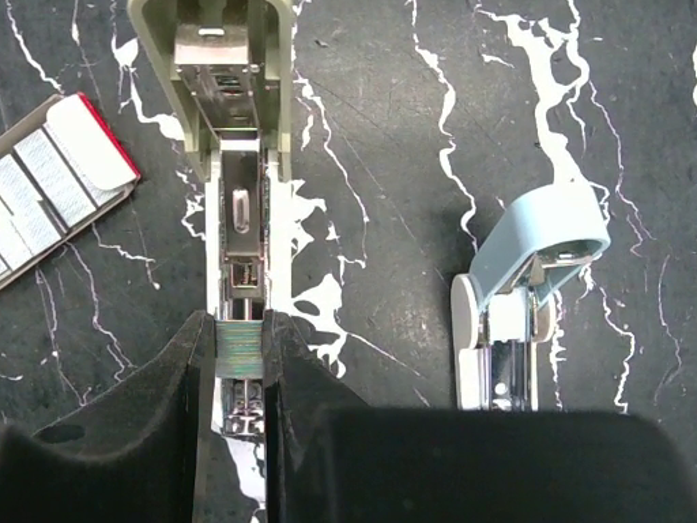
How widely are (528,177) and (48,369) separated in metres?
0.191

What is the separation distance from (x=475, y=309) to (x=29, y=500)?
0.573 ft

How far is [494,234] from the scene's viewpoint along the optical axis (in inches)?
6.99

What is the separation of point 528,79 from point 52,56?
6.61 inches

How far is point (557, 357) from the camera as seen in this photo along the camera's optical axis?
23.1 centimetres

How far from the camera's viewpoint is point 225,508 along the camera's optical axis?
22.7cm

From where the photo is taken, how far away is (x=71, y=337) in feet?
0.692

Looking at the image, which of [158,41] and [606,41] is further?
[606,41]

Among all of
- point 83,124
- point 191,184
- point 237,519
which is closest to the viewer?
point 83,124

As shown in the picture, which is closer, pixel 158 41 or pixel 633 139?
pixel 158 41

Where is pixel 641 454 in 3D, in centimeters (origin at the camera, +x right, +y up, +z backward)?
(1.6, -1.1, -3.5)

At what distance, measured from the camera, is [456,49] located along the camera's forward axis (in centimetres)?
21.1

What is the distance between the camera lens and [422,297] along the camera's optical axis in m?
0.222

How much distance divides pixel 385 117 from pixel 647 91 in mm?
91

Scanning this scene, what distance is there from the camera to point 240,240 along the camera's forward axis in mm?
176

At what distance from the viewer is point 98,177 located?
189mm

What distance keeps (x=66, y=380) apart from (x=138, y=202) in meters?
0.074

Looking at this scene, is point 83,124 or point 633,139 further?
point 633,139

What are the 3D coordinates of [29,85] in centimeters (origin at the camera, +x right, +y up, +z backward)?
(-11.4, 6.3, -19.6)

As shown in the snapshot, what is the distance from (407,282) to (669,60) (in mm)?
118

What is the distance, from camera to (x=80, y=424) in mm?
74

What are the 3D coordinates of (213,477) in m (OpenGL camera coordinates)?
(-0.053, -0.084, -0.225)

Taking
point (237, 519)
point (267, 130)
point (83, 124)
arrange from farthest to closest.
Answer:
1. point (237, 519)
2. point (83, 124)
3. point (267, 130)
